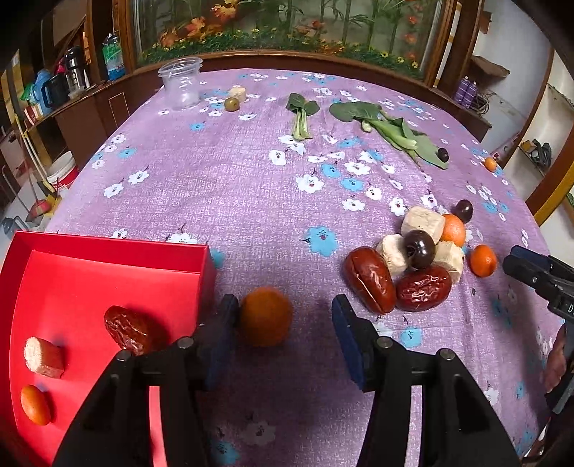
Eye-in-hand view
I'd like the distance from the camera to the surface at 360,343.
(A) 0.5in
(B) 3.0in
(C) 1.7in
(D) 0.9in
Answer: B
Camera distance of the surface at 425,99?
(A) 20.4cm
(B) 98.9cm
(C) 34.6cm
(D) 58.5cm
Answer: B
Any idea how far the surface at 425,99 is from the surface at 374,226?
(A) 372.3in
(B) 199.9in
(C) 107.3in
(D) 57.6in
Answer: D
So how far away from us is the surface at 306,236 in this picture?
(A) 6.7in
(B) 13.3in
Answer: A
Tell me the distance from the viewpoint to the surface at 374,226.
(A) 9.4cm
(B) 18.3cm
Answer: B
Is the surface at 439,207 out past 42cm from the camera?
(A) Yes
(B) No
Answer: B
